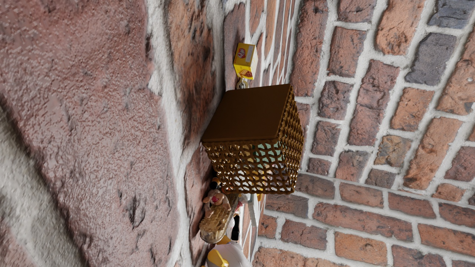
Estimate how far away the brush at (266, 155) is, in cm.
132.9
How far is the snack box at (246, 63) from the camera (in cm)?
116.5
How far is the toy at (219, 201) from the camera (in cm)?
109.2
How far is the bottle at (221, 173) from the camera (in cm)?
111.3
